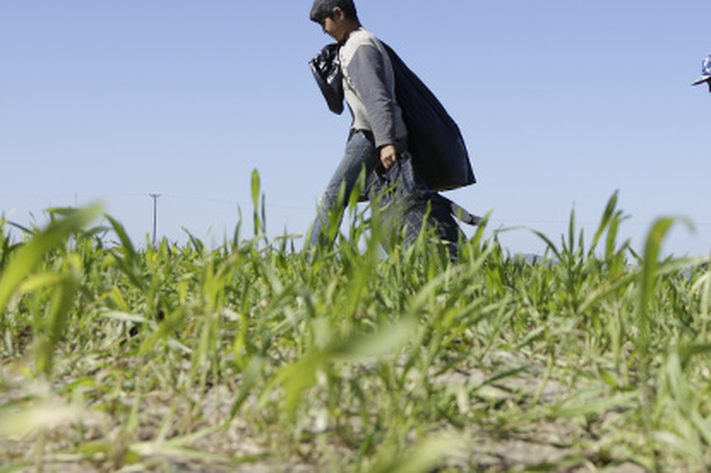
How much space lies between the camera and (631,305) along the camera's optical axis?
2.60 meters

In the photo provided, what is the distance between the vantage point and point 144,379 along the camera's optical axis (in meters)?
2.32

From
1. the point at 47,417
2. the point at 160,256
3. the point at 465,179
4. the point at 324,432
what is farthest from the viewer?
the point at 465,179

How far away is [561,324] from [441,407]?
0.77 m

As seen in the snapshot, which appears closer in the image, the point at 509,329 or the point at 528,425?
the point at 528,425

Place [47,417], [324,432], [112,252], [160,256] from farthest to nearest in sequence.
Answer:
[160,256]
[112,252]
[324,432]
[47,417]

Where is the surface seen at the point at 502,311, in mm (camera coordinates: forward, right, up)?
(2689, 402, -203)

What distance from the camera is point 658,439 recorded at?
5.89ft

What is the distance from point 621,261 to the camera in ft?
9.75

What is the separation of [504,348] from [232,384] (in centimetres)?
70

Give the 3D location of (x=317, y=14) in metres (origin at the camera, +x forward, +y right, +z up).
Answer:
(5.66, -0.20, 1.23)

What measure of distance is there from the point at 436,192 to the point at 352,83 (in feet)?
2.44

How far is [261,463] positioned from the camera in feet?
6.08

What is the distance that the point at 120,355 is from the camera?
2550mm

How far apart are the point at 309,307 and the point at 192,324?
1.66 feet

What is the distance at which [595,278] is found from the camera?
2930 millimetres

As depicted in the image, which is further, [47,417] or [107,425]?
[107,425]

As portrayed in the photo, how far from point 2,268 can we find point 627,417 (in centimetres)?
186

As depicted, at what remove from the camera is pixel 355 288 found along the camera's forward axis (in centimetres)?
202

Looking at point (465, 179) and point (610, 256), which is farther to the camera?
point (465, 179)

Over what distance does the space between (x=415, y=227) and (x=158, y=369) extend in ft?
8.72

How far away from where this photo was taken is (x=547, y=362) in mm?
2518

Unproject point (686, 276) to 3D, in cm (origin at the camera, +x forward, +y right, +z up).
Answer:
(335, 114, -14)
